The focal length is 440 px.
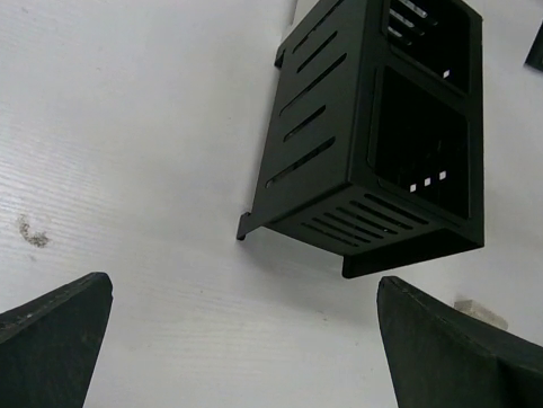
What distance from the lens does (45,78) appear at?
29.2 centimetres

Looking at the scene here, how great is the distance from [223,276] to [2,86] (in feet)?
0.622

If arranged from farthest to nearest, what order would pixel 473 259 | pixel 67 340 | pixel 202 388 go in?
pixel 473 259, pixel 202 388, pixel 67 340

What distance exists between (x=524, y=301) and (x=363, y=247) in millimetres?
270

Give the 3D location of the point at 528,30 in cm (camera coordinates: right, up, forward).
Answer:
(37.7, 25.3, 66.8)

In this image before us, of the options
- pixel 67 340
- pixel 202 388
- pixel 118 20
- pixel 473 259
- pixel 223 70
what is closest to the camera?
pixel 67 340

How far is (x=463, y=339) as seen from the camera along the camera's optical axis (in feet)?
0.291

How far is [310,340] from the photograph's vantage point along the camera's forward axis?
331 millimetres

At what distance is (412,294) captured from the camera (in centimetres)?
12.0

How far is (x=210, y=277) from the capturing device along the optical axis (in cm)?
30.7

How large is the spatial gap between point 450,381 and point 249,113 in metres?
0.302

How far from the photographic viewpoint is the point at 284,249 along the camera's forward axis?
0.345 metres

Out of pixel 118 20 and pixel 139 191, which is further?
pixel 118 20

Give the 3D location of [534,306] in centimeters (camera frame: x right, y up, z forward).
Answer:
(29.0, -11.2, 48.3)

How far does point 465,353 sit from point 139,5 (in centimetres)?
34.8

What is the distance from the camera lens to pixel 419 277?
40.8cm

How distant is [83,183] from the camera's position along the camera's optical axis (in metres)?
0.283

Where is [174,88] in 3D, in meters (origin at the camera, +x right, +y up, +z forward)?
(-0.074, 0.088, 0.339)

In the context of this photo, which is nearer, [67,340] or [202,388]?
[67,340]

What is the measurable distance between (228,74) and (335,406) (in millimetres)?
276

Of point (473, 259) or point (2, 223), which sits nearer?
point (2, 223)

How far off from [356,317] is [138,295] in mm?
179

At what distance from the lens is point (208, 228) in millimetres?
318
